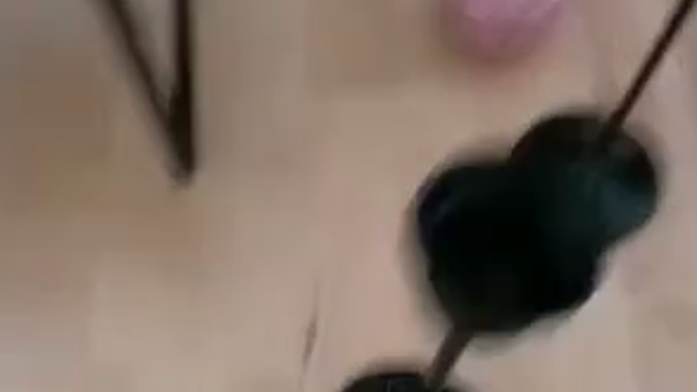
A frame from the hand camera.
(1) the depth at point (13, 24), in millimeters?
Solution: 414
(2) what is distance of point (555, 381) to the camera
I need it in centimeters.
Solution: 33.6
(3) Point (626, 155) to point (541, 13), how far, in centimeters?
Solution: 7.9
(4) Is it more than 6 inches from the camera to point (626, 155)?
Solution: yes
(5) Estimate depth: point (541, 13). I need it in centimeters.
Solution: 38.3
